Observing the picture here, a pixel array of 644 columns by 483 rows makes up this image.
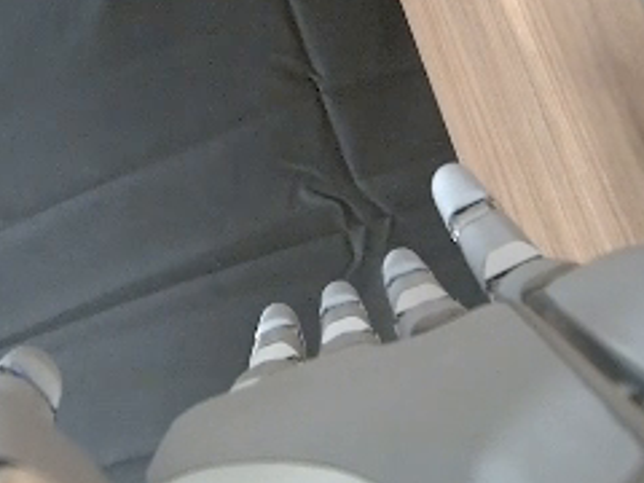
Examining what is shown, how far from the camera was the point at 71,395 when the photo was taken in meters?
0.434

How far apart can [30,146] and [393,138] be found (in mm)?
297

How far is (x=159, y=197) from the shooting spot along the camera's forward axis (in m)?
0.459

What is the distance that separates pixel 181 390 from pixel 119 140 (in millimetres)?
189

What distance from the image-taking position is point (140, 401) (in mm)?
434

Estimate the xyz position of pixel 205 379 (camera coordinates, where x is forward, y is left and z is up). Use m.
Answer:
(0.437, 0.088, -0.092)

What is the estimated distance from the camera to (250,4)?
48.6 cm

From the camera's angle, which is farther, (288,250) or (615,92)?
(288,250)

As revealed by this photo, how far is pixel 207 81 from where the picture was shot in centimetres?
47.5

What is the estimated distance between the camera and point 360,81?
0.473 meters

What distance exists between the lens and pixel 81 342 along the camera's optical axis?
0.441 meters

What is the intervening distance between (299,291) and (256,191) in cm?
7.8

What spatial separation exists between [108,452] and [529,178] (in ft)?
1.086

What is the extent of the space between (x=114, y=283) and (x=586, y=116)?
0.340 metres

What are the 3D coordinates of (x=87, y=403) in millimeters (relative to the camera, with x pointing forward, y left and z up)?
(433, 176, -110)

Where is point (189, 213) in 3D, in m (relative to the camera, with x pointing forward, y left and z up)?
(0.456, 0.105, 0.021)

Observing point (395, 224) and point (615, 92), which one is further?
point (395, 224)

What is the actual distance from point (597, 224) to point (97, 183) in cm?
35.6

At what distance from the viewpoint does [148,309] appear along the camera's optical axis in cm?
44.4

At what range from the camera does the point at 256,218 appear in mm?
455
